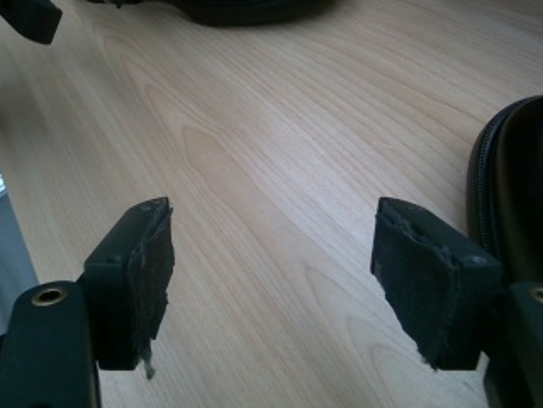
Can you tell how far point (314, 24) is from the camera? 27.5cm.
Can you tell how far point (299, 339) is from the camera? 17.3cm.
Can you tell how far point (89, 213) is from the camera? 22.8cm.
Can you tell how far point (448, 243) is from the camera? 7.6cm.
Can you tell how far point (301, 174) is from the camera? 21.5cm.
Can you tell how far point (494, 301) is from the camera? 7.2cm.
